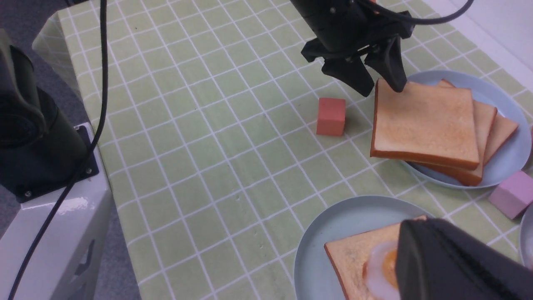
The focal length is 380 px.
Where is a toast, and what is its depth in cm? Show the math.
Position in the image: (424, 126)
Edge pixels: (373, 117), (474, 130)
Size in the image = sqrt((474 - 373)**2 + (130 - 117)**2) = 102 px
Real size ~ 11.8 cm
Depth = focal length * real size / size in the image = 380 * 11.8 / 102 = 44.0 cm
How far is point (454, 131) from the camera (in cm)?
45.0
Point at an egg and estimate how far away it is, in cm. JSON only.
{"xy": [378, 272], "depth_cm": 38.6}
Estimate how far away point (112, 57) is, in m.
0.605
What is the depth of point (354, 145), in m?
0.504
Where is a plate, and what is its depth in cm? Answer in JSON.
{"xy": [363, 213], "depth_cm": 44.9}
